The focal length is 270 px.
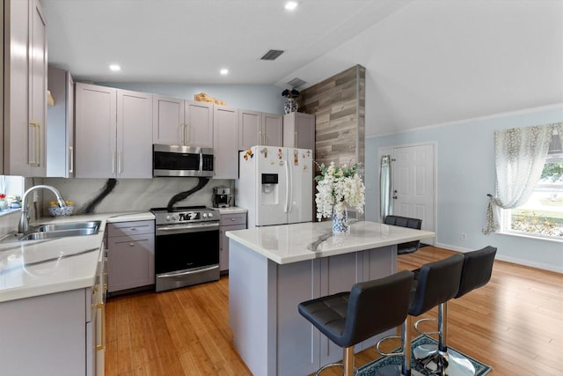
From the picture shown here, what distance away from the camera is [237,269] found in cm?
204

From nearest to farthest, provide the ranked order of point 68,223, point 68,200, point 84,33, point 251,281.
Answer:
1. point 251,281
2. point 84,33
3. point 68,223
4. point 68,200

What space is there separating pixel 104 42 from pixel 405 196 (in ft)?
18.3

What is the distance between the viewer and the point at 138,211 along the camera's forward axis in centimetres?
361

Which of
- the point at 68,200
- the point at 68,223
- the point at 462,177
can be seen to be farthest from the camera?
the point at 462,177

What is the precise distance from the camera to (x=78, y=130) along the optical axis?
10.1 ft

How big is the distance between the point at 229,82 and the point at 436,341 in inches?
160

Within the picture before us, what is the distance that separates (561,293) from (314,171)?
133 inches

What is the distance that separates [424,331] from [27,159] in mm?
3102

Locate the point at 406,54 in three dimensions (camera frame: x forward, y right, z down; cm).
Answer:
(362, 165, -176)

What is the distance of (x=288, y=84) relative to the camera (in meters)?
4.81

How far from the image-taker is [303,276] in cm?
181

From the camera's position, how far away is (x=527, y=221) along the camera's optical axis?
4.24m

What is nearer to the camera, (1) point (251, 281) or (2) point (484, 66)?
(1) point (251, 281)

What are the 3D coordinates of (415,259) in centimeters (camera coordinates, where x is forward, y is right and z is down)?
(457, 223, 119)

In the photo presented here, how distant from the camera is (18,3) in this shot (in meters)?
1.29

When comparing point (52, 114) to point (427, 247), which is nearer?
point (52, 114)

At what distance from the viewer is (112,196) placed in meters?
3.56

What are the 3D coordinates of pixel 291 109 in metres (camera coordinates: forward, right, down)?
(4.68, 0.17, -1.33)

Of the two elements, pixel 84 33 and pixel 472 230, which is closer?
pixel 84 33

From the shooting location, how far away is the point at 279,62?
373 cm

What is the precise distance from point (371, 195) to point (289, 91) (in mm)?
3148

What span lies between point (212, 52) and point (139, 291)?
2.87m
